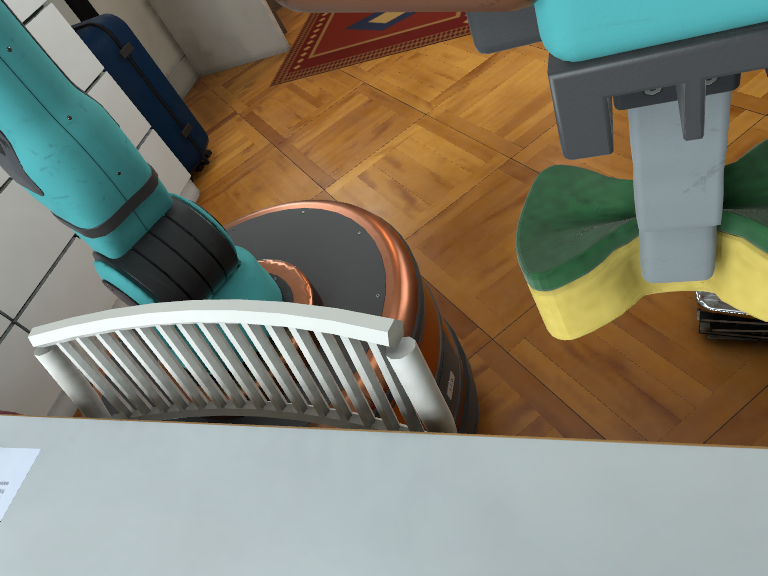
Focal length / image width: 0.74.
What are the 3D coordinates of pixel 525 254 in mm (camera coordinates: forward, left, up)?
(199, -49, 12)

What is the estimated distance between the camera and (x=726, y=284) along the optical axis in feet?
0.59

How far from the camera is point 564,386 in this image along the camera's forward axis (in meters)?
1.12

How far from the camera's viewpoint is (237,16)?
2.59 metres

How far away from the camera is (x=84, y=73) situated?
1.71 m

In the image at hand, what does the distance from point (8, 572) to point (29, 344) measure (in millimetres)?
1318

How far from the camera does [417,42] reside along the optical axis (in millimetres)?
2240

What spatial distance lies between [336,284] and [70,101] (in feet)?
1.46

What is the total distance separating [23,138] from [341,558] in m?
0.47

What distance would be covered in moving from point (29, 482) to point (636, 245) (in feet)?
1.48

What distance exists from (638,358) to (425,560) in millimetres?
937

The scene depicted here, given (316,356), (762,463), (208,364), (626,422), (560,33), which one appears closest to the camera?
(560,33)

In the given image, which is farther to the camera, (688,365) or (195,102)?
(195,102)

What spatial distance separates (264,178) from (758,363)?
1.59 meters

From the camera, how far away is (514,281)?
1.33 meters

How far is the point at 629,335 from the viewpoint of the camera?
113.4 centimetres

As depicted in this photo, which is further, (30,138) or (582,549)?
(30,138)

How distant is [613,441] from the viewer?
0.29 m

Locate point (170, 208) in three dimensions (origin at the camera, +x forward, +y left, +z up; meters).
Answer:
(0.688, 0.257, 0.096)

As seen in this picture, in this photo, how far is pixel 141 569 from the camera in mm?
344

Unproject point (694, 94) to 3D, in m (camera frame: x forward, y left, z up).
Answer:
(0.097, -0.053, 0.033)

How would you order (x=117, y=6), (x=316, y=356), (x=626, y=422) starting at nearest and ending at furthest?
1. (x=316, y=356)
2. (x=626, y=422)
3. (x=117, y=6)

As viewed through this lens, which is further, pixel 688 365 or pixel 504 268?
pixel 504 268
